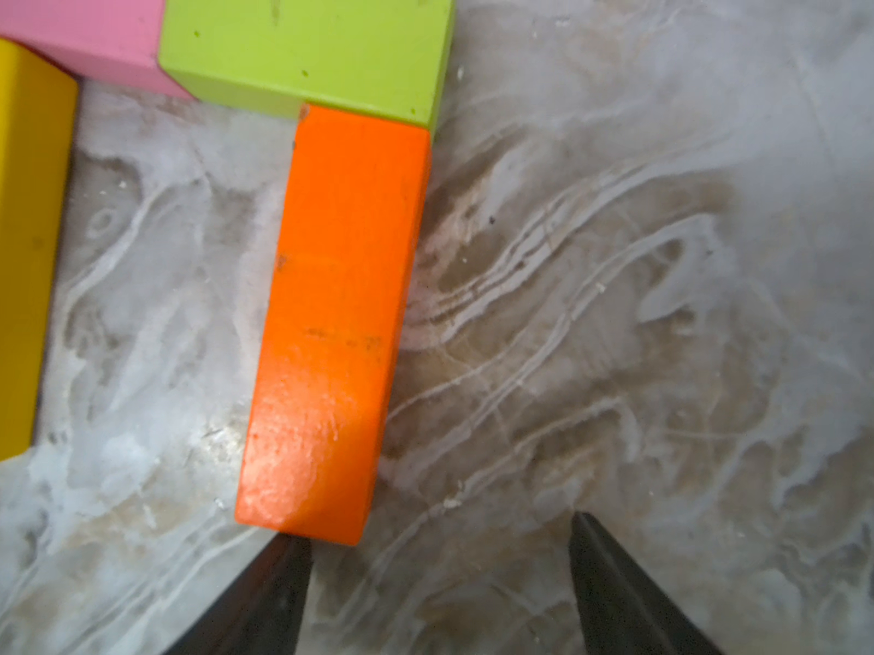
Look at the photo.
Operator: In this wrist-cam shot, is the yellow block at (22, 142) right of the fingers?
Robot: No
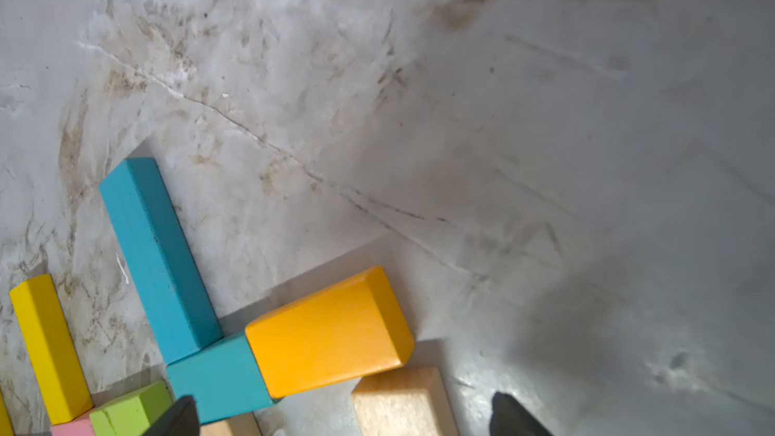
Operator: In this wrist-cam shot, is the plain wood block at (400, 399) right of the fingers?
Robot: Yes
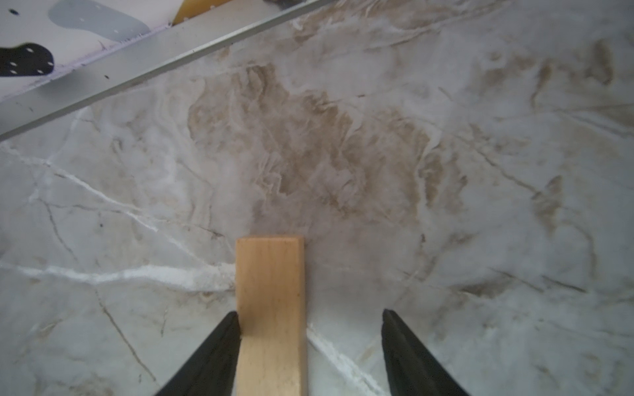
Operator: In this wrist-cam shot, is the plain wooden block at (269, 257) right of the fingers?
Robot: No
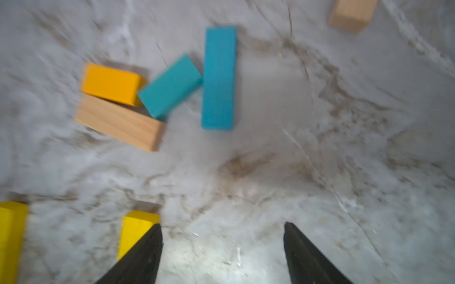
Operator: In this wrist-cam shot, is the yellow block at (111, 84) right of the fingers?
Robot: No
